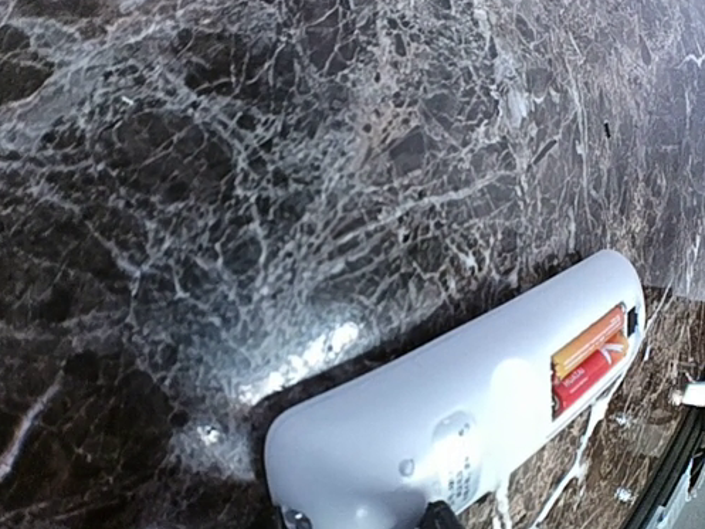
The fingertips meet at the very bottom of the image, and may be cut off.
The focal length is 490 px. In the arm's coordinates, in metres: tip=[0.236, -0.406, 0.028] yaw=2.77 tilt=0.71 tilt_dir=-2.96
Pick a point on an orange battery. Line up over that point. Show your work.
Orange battery: at (569, 358)
Going straight down, the gripper lands at: (355, 525)
Error right in the picture: about 0.066 m
Error up in the picture: about 0.026 m
Picture right, in the arm's axes = (cos(yaw), sin(yaw)) = (cos(2.77), sin(2.77)) = (-0.932, 0.363)
Picture up, in the arm's axes = (-sin(yaw), cos(yaw)) = (-0.363, -0.932)
Move = error right * picture right + error up * picture up = 0.066 * (-0.932, 0.363) + 0.026 * (-0.363, -0.932) = (-0.071, 0.000) m
Goal = tip + move = (0.236, -0.406) + (-0.071, 0.000) = (0.165, -0.406) m
Length of the move = sqrt((-0.071)^2 + 0.000^2) = 0.071 m
Already lined up (within 0.02 m)? 0.071 >= 0.02, so no
